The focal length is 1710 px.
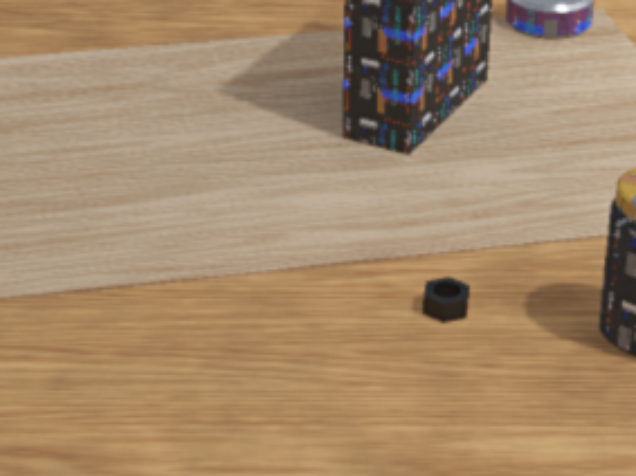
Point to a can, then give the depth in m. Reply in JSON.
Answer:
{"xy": [549, 7], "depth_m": 1.636}

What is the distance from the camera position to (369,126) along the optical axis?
1458mm

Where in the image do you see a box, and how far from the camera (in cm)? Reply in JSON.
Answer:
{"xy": [419, 1], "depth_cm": 138.5}

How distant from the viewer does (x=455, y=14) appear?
1.46 m

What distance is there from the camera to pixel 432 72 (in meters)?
1.45

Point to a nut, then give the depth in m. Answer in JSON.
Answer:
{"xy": [446, 299], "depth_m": 1.240}

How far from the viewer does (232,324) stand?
1.24 metres

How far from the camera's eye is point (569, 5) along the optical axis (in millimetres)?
1638

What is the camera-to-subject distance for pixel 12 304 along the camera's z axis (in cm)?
126.1
